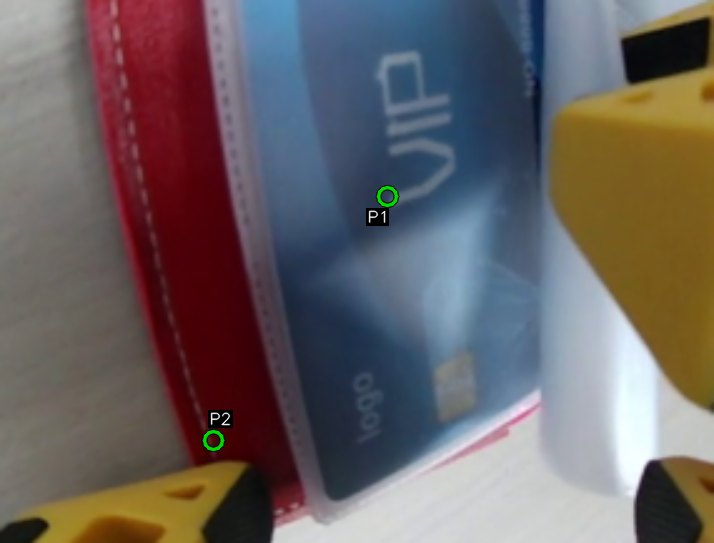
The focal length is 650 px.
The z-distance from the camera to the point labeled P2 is 9.0 centimeters.
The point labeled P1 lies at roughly 9.0 centimeters from the camera.
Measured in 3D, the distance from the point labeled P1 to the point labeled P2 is 4.3 centimeters.
